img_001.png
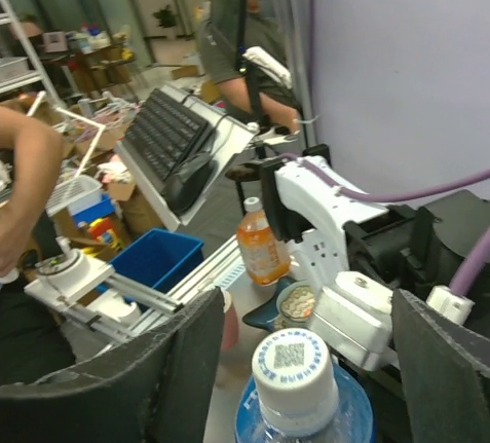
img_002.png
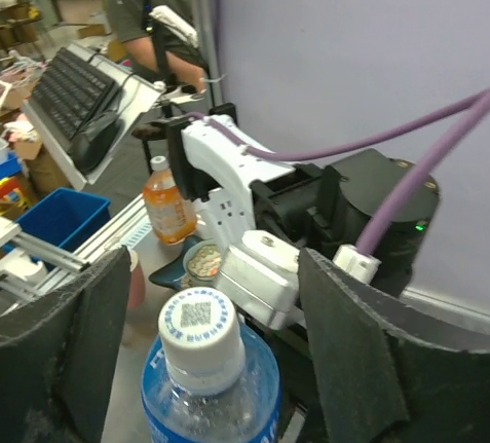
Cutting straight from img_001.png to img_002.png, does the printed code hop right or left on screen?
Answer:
left
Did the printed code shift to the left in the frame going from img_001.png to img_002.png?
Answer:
yes
